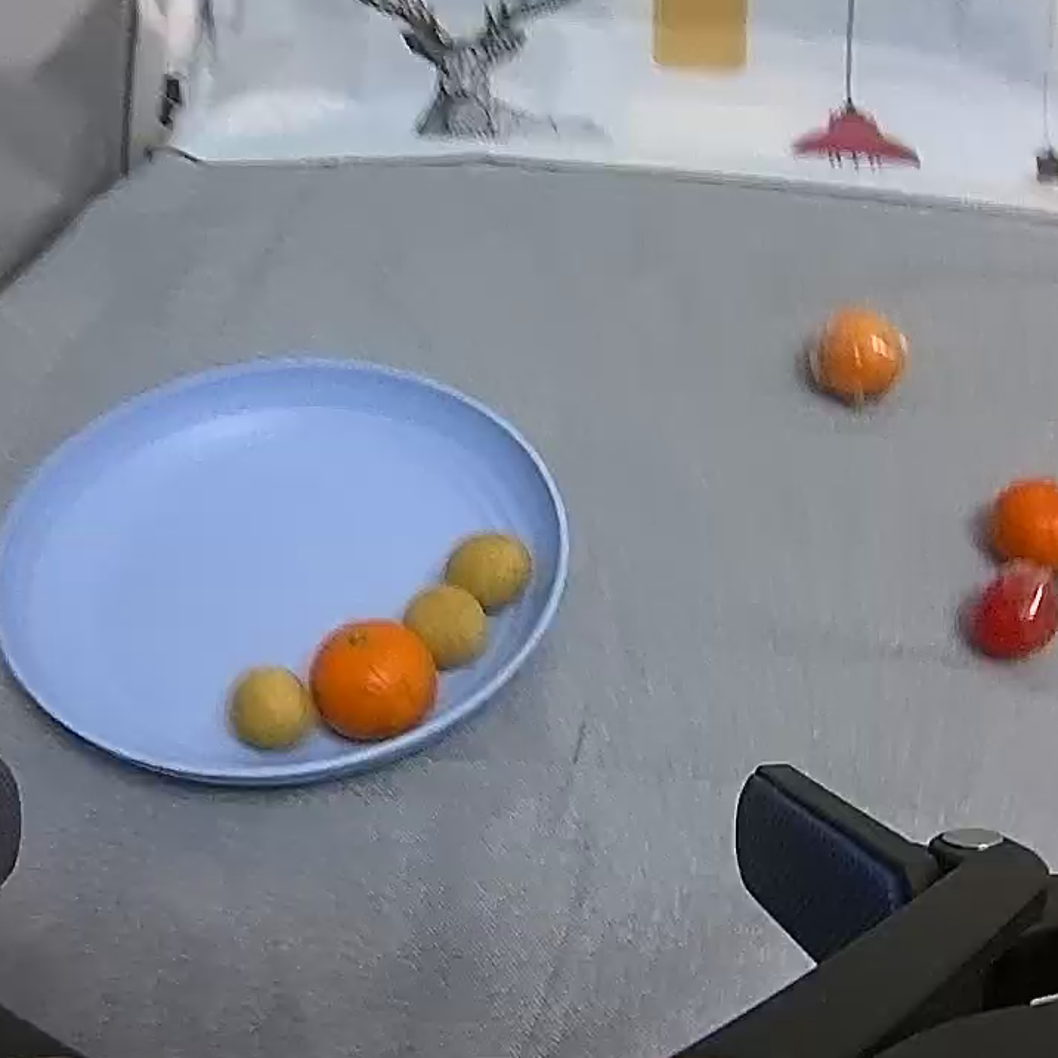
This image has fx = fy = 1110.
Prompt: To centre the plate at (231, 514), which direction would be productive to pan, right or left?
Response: Left

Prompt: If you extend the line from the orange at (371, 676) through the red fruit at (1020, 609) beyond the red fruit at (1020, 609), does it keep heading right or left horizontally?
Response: Right

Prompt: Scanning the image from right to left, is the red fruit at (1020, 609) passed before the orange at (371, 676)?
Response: Yes

